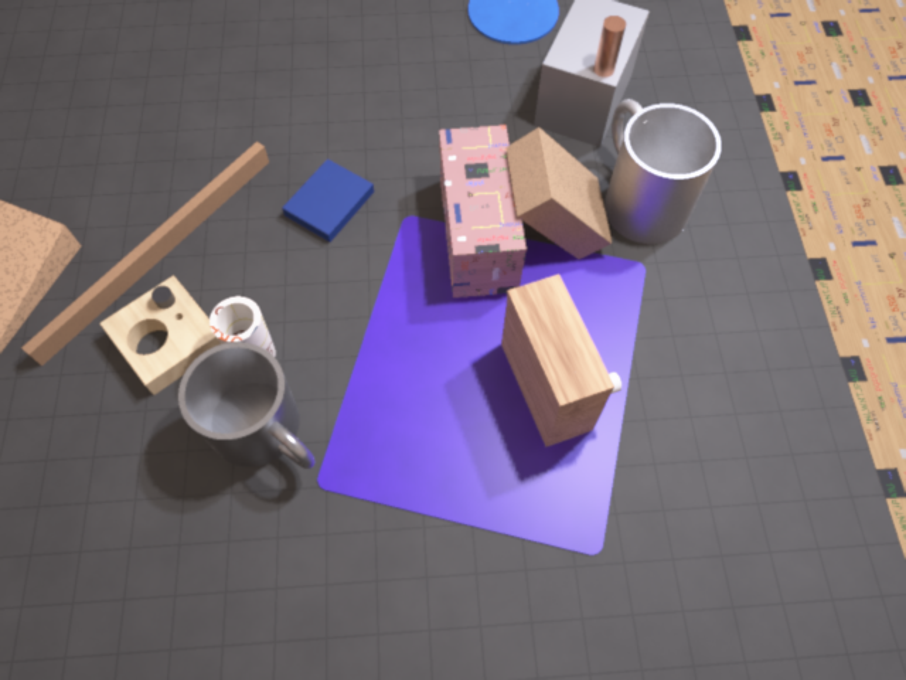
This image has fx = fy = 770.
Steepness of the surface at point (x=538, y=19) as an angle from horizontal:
0°
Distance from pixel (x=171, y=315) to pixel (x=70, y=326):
9 cm
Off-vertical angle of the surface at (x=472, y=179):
90°
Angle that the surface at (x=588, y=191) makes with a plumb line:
40°
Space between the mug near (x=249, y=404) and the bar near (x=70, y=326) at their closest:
14 cm
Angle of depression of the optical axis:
64°
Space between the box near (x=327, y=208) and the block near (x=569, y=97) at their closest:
17 cm
